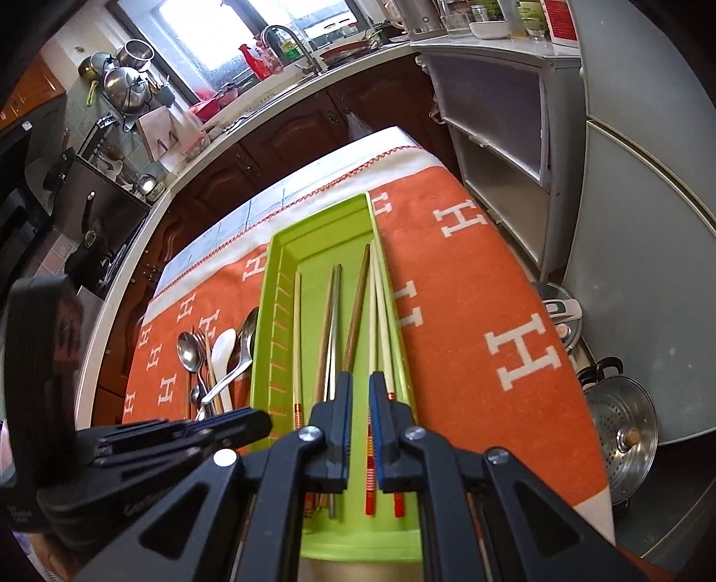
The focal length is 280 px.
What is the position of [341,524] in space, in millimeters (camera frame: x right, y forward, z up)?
(-13, 153, -156)

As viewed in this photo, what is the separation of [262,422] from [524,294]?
21.0cm

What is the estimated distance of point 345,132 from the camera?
867mm

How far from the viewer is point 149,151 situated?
2.498 feet

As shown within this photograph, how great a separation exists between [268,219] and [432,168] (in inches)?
10.56

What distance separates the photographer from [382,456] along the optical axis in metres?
0.073

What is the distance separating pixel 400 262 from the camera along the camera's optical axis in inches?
10.03

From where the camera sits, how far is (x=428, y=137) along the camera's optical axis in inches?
36.43

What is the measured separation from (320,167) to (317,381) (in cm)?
40.1

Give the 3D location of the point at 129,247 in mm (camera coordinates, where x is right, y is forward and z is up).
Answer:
(-763, 656, 202)

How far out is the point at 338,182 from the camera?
0.384 m

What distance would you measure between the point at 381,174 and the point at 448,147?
2.827 ft

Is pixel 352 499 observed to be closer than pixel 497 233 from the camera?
Yes

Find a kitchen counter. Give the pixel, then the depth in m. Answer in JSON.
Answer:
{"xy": [253, 120], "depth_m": 0.746}

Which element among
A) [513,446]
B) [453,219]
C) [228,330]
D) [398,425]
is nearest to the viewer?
[398,425]

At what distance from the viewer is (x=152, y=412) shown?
316mm

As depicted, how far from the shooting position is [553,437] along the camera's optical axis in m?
0.128

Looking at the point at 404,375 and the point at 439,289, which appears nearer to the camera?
the point at 404,375
